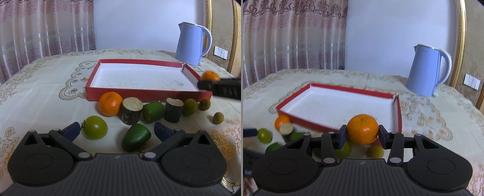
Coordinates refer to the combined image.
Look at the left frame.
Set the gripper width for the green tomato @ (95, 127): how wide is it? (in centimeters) 3.4 centimeters wide.
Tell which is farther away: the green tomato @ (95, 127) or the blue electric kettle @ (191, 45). Farther: the blue electric kettle
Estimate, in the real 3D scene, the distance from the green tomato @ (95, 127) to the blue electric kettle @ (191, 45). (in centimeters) Just about 59.6 centimeters.
